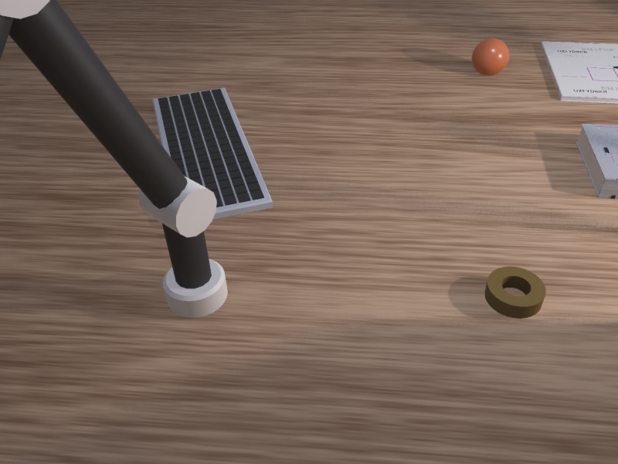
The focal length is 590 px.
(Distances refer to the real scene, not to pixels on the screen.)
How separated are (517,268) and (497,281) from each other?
3.5 centimetres

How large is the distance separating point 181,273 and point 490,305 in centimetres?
34.6

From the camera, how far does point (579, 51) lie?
116.0 cm

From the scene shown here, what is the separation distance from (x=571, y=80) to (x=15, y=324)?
3.205 ft

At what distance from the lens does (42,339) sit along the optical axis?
646 mm

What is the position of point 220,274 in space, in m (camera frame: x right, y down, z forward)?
(-0.100, 0.048, 0.667)

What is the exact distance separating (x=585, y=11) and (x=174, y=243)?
1183 mm

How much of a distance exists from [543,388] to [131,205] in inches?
22.55

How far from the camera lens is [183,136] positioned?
935 millimetres

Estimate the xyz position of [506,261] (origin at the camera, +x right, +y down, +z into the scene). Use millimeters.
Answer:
(242, 36, 724)

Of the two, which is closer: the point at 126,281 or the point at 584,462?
the point at 584,462

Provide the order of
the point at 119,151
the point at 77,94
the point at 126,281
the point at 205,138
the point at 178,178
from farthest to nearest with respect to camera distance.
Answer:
the point at 205,138, the point at 126,281, the point at 178,178, the point at 119,151, the point at 77,94

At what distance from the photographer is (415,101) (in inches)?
40.92

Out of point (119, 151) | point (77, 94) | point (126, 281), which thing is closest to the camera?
point (77, 94)

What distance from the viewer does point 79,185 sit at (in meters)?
0.869

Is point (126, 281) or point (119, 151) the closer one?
point (119, 151)

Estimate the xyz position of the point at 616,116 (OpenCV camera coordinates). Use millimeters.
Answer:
(512, -193, 984)

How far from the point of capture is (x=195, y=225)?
0.590m

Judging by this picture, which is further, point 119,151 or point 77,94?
point 119,151

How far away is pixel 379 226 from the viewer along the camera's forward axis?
2.562ft

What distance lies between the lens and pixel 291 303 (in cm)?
67.9

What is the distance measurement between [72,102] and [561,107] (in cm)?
83.8

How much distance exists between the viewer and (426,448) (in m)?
0.538
